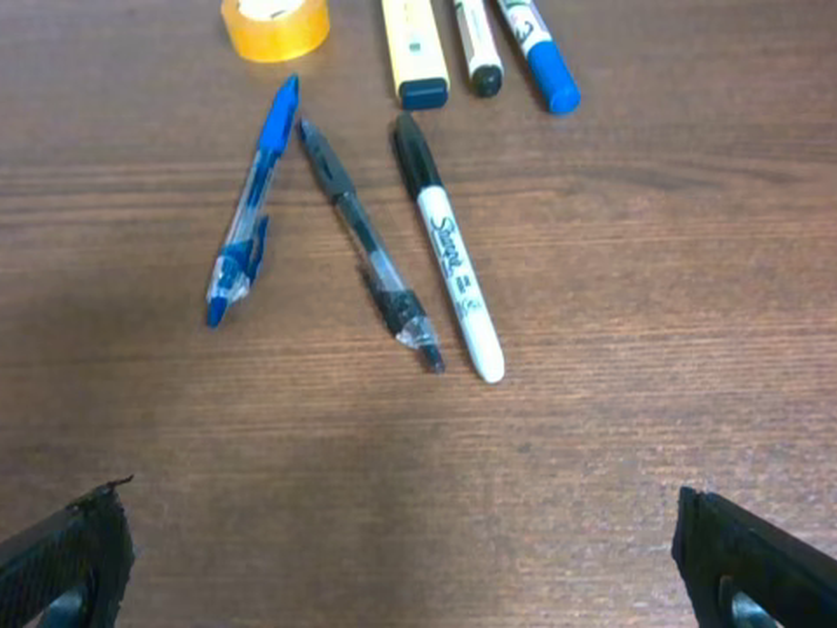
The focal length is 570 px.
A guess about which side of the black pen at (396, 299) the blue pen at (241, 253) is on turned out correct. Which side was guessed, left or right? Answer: Left.
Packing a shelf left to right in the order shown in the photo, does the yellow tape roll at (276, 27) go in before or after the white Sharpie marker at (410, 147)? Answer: Before.
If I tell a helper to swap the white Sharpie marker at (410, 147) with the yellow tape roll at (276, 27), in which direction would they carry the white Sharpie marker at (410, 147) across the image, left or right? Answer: Left.
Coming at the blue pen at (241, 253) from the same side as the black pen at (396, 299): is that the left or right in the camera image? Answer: Right.
